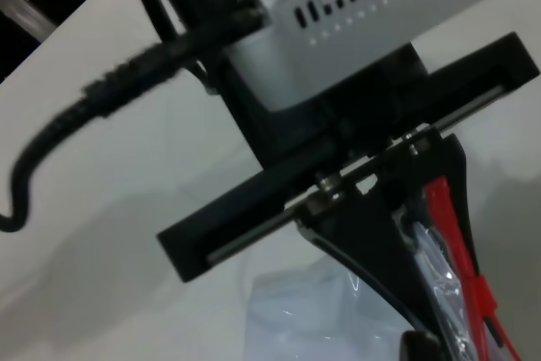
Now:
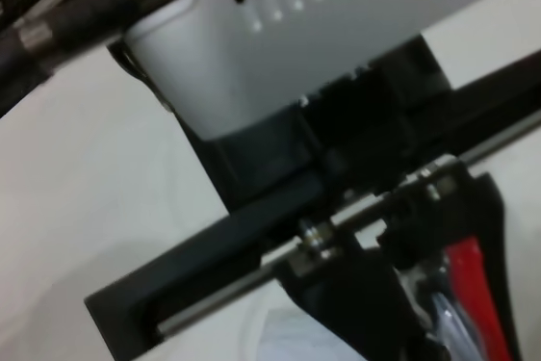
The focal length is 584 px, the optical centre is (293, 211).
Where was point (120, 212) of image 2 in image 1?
[121, 175]
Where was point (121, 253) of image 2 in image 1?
[125, 214]
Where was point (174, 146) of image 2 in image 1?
[170, 109]
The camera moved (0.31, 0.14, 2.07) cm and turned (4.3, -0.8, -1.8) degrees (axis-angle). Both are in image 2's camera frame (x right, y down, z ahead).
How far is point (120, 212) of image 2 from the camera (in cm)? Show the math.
In image 1: (121, 175)
Lens distortion: small
With the camera's turn undone = (121, 175) rotated by (-4.3, 0.8, 1.8) degrees = (131, 214)
Disparity in x = 131 - 120 = 11 px
Pixels from centre = 131 - 293 = -162 px
Depth = (focal length * move right - pixels from centre * move ahead) / disparity = (584 * 0.31 - (-162) * 2.07) / 11 = (181.04 - (-335.34)) / 11 = 516.38 / 11 = 46.9 cm
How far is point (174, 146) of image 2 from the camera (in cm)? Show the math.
In image 1: (170, 109)
Lens distortion: small
With the camera's turn undone = (170, 109) rotated by (-4.3, 0.8, 1.8) degrees = (182, 150)
Disparity in x = 182 - 174 = 8 px, too small to triangulate
Depth ~ 47.0 cm
